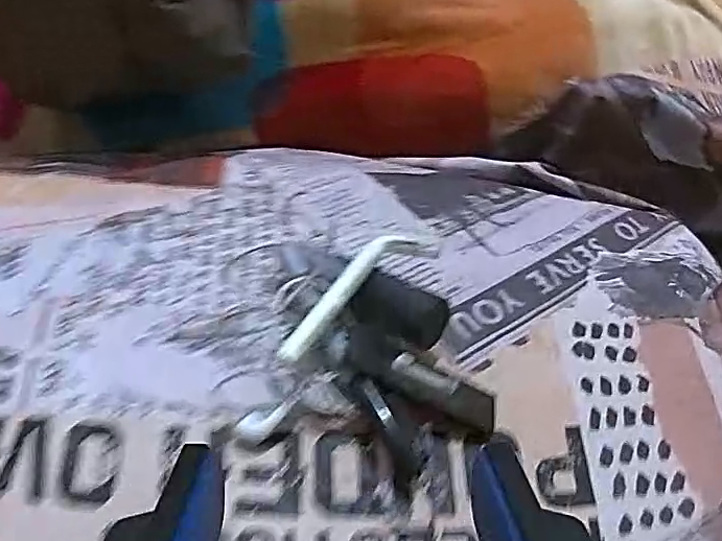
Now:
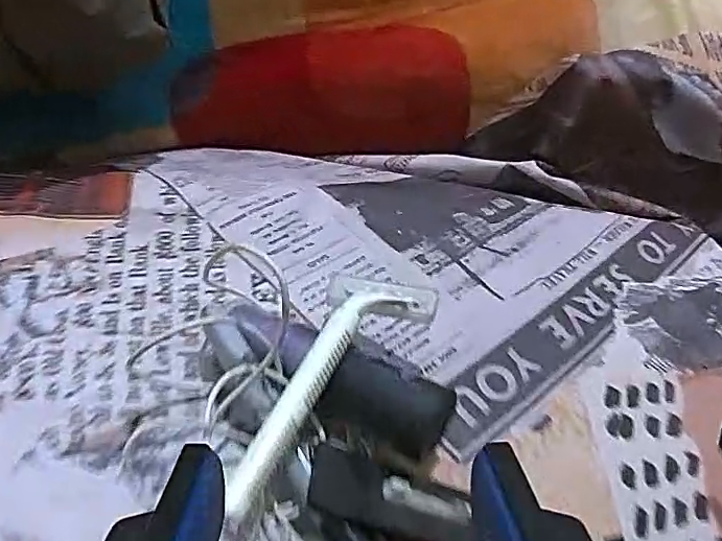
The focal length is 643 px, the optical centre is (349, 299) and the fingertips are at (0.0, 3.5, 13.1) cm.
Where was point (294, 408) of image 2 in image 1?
[336, 299]
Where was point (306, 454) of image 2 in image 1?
[342, 334]
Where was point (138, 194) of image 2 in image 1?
[228, 173]
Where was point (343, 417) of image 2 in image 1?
[369, 314]
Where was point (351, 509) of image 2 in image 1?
[373, 369]
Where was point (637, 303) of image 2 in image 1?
[609, 266]
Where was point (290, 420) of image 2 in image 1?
[328, 313]
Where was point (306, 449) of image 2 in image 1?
[342, 331]
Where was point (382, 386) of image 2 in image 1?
[397, 296]
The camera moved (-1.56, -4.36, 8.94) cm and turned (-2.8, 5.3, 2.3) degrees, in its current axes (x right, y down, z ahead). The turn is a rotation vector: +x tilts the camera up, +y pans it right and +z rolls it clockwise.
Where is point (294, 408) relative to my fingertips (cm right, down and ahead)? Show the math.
In image 1: (336, 299)
Lens distortion: small
Without the rotation = (336, 299) rotated by (2.8, -5.3, -2.3) degrees = (276, 269)
Disparity in y = 269 − 408 = -139 px
Pixels from centre = 269 − 299 = -30 px
Depth = (focal length × move down − pixels from centre × move ahead) / disparity = (643 × (-4.36) − (-30) × 8.94) / (-139) = (-2803.48 − (-268.2)) / (-139) = -2535.28 / (-139) = 18.2 cm
Right of the camera = (x − centre x) × depth / focal length = (294 − 349) × 18.2 / 643 = -1.6 cm
Down from the camera = (y − centre y) × depth / focal length = (408 − 299) × 18.2 / 643 = 3.1 cm
Offset = (right, down, depth) − fingertips = (-1.6, 3.1, 18.2) − (0.0, 3.5, 13.1) = (-1.6, -0.4, 5.1) cm
Between the fingers? no
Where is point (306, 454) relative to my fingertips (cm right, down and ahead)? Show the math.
In image 1: (342, 334)
Lens distortion: small
Without the rotation = (342, 334) rotated by (2.8, -5.3, -2.3) degrees = (283, 304)
Disparity in y = 304 − 454 = -150 px
Pixels from centre = 304 − 299 = 5 px
Depth = (focal length × move down − pixels from centre × move ahead) / disparity = (643 × (-4.36) − 5 × 8.94) / (-150) = (-2803.48 − 44.7) / (-150) = -2848.18 / (-150) = 19.0 cm
Right of the camera = (x − centre x) × depth / focal length = (306 − 349) × 19.0 / 643 = -1.3 cm
Down from the camera = (y − centre y) × depth / focal length = (454 − 299) × 19.0 / 643 = 4.6 cm
Offset = (right, down, depth) − fingertips = (-1.3, 4.6, 19.0) − (0.0, 3.5, 13.1) = (-1.3, 1.1, 5.9) cm
Between the fingers? no
